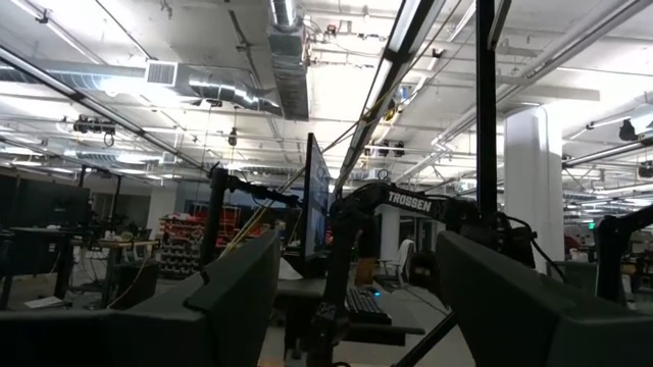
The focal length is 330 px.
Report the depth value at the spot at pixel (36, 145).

The camera is 5027 mm from the spot at pixel (36, 145).

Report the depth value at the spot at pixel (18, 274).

The camera is 3643 mm from the spot at pixel (18, 274).

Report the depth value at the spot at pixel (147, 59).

The camera is 3560 mm from the spot at pixel (147, 59).

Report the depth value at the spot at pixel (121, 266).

The camera is 4086 mm from the spot at pixel (121, 266).

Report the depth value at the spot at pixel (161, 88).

The camera is 3502 mm from the spot at pixel (161, 88).

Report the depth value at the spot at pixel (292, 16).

The camera is 2462 mm from the spot at pixel (292, 16).

